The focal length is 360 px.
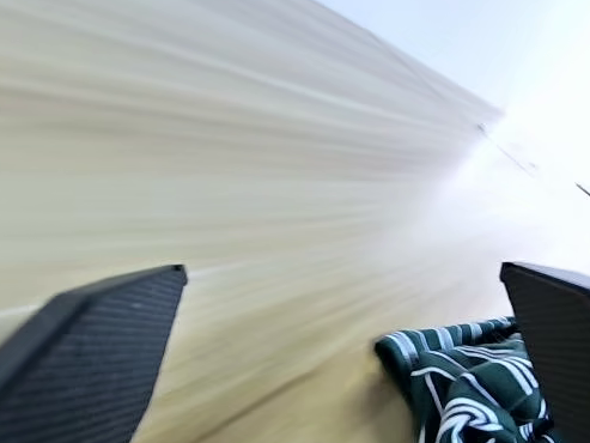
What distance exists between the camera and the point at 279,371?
141mm

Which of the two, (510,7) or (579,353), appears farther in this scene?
(510,7)

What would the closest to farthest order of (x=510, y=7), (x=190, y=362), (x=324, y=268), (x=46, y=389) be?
(x=46, y=389) < (x=190, y=362) < (x=324, y=268) < (x=510, y=7)

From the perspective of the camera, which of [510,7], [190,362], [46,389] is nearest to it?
[46,389]

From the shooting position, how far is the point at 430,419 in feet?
0.460

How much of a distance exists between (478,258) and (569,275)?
0.853 ft

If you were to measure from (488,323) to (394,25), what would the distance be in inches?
25.03

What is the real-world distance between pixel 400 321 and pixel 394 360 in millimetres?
43

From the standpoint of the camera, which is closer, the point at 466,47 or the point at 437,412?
the point at 437,412

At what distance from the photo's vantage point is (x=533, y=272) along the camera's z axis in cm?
8.2

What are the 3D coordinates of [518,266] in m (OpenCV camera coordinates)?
(0.057, 0.011, 0.089)

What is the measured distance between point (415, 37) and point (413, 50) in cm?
2.5

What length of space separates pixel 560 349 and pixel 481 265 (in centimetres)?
25.7

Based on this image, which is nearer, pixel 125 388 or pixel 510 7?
pixel 125 388

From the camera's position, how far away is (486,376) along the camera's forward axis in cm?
14.5

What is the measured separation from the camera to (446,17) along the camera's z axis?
0.713m

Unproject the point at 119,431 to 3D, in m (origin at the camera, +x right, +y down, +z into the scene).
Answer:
(-0.035, 0.042, 0.070)

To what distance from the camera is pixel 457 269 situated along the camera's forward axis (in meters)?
0.276

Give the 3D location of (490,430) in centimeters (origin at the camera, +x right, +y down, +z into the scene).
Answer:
(7.6, 8.1, 13.1)

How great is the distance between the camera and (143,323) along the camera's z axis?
0.255 ft

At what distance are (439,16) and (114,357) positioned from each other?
81.8 centimetres

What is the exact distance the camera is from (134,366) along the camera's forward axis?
0.075 m

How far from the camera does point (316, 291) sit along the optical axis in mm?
187
